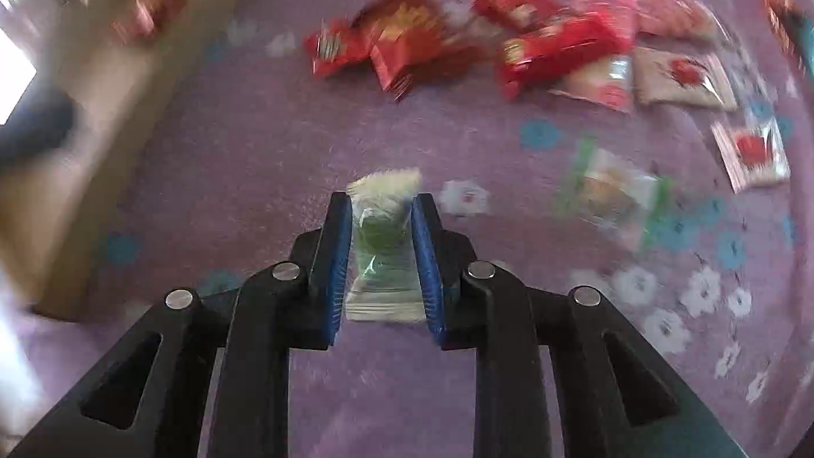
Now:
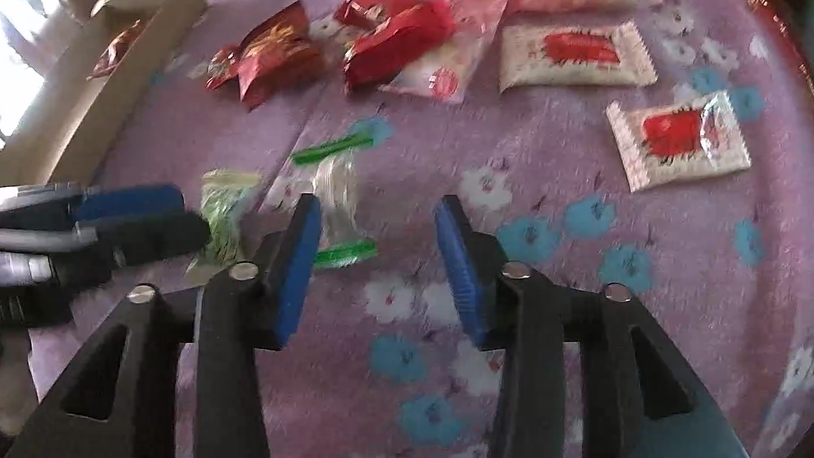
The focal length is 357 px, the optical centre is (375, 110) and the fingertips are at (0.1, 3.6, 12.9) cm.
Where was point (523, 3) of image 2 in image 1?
[642, 25]
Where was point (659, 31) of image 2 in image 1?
[730, 65]
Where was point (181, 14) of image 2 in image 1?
out of view
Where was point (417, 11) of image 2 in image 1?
[589, 23]
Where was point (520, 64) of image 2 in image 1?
[655, 82]
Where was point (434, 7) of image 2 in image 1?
[601, 21]
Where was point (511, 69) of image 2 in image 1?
[650, 85]
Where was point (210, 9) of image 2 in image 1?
out of view
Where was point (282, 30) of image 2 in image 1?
[412, 13]
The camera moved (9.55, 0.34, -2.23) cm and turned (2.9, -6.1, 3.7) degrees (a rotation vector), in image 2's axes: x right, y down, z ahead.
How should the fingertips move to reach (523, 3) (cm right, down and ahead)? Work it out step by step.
Same point in image 1: (642, 25)
Lens distortion: too large to triangulate
Depth by eye ≈ 17.4 cm
Right of the camera ≈ 8.0 cm
Down from the camera ≈ -5.8 cm
Offset = (right, down, depth) - fingertips = (8.0, -5.8, 17.4) - (0.1, 3.6, 12.9) = (7.9, -9.4, 4.5) cm
Would the fingertips close on that exact spot? no
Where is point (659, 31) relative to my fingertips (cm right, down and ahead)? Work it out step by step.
Same point in image 1: (730, 65)
Lens distortion: too large to triangulate
Depth by eye ≈ 14.3 cm
Right of the camera ≈ 15.3 cm
Down from the camera ≈ -4.2 cm
Offset = (right, down, depth) - fingertips = (15.3, -4.2, 14.3) - (0.1, 3.6, 12.9) = (15.2, -7.8, 1.4) cm
Would the fingertips close on that exact spot? no
